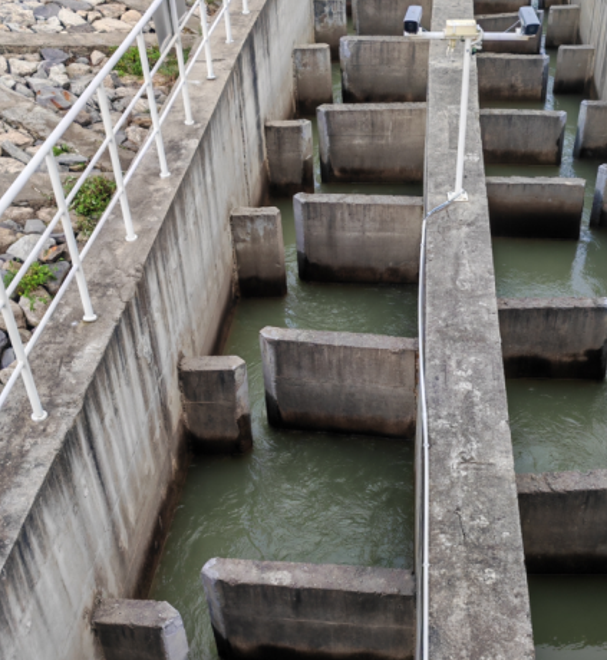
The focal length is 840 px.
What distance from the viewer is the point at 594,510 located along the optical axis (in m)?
5.34

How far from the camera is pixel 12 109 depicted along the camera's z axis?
8.14 meters

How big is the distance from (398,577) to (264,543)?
1.51 m

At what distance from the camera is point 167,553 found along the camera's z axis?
6295mm

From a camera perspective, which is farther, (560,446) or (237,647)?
(560,446)

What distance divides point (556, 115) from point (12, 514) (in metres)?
7.90

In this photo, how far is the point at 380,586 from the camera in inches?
195

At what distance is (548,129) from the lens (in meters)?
9.82

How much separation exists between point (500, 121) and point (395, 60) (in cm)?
233

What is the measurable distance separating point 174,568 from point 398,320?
329 centimetres

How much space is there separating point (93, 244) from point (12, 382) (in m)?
1.79

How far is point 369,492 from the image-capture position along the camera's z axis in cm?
657

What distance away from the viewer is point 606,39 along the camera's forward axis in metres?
11.2

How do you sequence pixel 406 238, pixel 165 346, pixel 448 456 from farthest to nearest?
pixel 406 238, pixel 165 346, pixel 448 456

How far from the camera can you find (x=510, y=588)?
4169mm

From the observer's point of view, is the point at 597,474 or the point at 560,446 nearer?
the point at 597,474

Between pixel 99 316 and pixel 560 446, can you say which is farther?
pixel 560 446

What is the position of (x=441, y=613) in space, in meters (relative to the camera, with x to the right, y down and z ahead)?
(0.68, 1.39, 4.11)

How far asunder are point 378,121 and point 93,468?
617 cm

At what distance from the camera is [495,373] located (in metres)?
5.38

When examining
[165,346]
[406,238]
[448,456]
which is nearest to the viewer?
[448,456]

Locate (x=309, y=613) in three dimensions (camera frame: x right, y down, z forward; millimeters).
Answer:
(37, 1709, 5103)

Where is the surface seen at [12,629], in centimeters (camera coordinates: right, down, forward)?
(-138, 142, 409)
